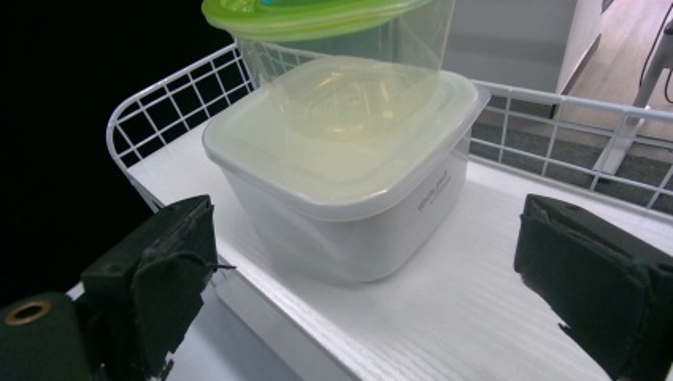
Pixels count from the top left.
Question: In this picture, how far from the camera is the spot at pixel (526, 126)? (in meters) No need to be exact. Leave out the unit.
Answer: 1.53

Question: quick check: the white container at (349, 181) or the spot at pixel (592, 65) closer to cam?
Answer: white container at (349, 181)

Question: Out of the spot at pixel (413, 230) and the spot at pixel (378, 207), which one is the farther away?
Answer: spot at pixel (413, 230)

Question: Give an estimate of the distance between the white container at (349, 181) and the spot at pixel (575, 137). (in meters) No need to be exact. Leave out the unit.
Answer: 1.62

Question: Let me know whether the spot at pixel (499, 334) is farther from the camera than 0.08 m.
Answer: Yep

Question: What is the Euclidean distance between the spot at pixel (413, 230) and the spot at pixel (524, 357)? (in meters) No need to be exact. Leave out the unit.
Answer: 0.07

